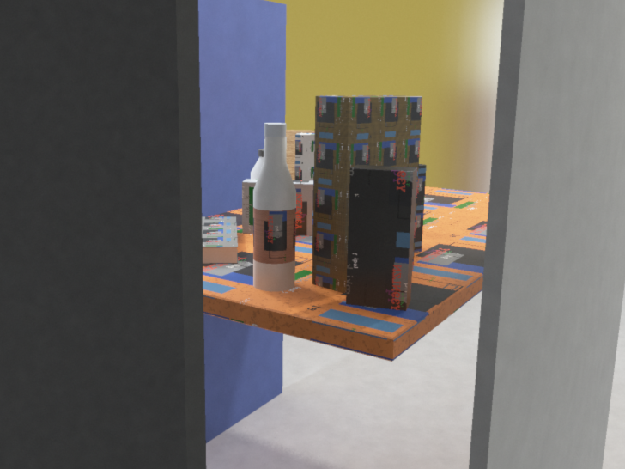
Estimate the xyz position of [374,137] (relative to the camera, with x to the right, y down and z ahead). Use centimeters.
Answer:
(8.7, -13.4, 92.4)

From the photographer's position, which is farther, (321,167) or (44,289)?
(321,167)

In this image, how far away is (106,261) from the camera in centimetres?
46.8

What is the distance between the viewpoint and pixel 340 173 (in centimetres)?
90.0

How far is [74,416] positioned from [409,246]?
0.469 metres

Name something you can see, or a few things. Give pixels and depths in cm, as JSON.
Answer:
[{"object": "bottle", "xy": [274, 216], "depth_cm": 90.9}, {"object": "box", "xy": [380, 236], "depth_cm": 85.2}]

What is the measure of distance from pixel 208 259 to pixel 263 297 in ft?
0.638

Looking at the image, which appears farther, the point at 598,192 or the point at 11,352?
the point at 598,192

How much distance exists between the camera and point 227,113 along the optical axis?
1.888m

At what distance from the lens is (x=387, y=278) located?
0.861 metres

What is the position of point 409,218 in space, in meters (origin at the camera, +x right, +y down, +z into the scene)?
(0.121, -0.020, 0.836)

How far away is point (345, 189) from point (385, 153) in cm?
9.6

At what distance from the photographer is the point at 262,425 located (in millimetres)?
2124

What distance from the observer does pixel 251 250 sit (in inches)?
45.55

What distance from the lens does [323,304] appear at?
34.76 inches

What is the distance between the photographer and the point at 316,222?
3.099ft

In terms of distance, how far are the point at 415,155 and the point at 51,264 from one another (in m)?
0.632

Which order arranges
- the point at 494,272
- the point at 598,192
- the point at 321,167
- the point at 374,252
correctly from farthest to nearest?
the point at 598,192 > the point at 321,167 > the point at 374,252 > the point at 494,272
